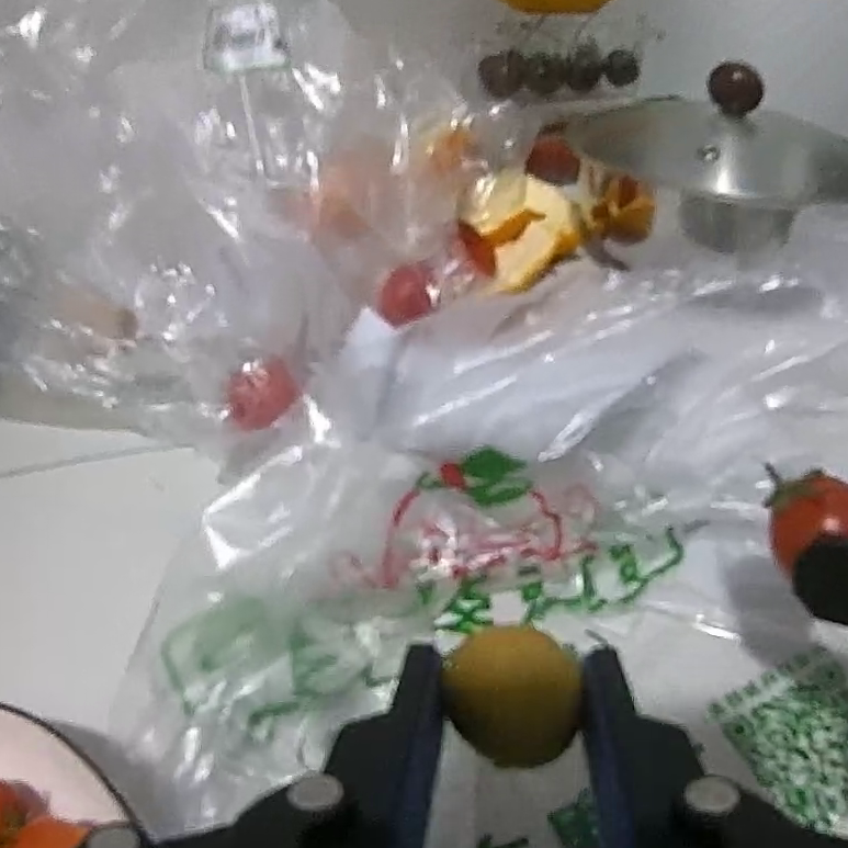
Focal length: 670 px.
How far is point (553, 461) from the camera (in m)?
0.177
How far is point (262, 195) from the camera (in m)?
0.216
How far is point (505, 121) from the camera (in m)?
0.355
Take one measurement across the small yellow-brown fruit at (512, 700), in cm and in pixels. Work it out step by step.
True size ≈ 2.5 cm
Opposite edges: (512, 626), (512, 767)
Apparent size = 767 − 626 = 141 px
